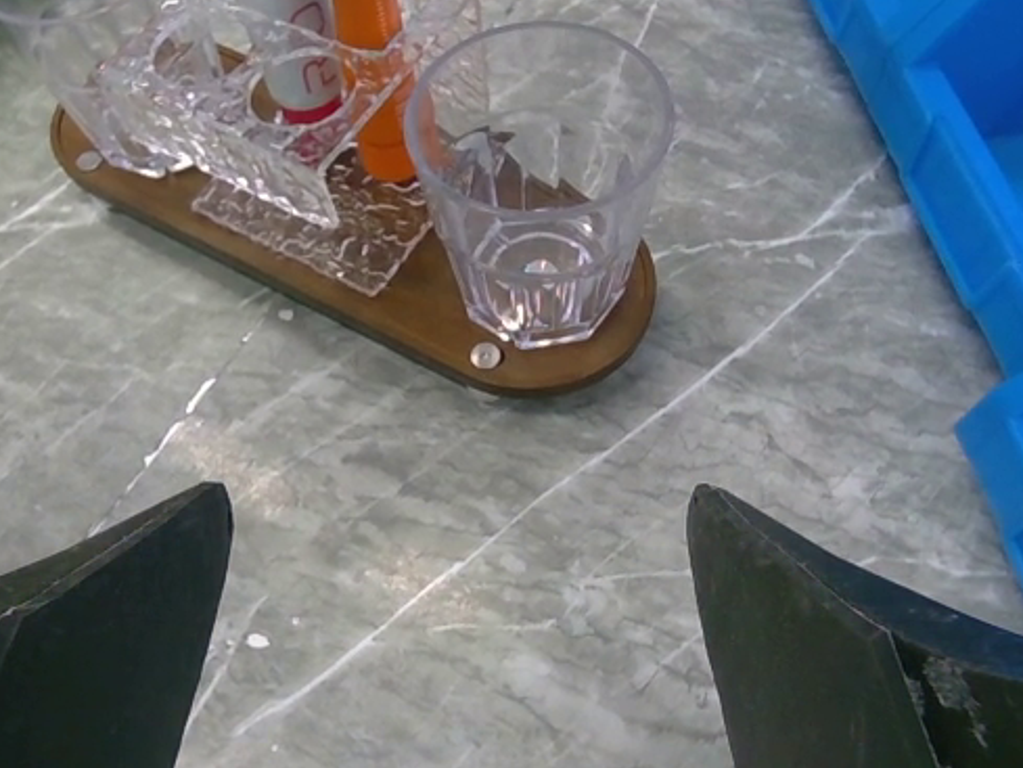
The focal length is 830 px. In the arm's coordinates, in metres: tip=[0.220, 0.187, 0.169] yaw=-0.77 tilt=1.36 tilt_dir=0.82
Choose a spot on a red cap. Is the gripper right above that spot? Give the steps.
Red cap: pixel (302, 107)
Where the gripper would land: (517, 668)
Offset right in the image ≈ -0.066 m
Offset up in the image ≈ 0.170 m
Image right, in the arm's axes = (cos(yaw), sin(yaw)) = (cos(-0.77), sin(-0.77)) = (0.718, -0.696)
Image up, in the arm's axes = (-sin(yaw), cos(yaw)) = (0.696, 0.718)
Move = offset right * image right + offset up * image up = -0.066 * (0.718, -0.696) + 0.170 * (0.696, 0.718) = (0.071, 0.168) m
Goal = tip + move = (0.220, 0.187) + (0.071, 0.168) = (0.291, 0.355) m
Length of the move = sqrt(0.071^2 + 0.168^2) = 0.182 m
Lined up (within 0.02 m)? 0.182 >= 0.02, so no
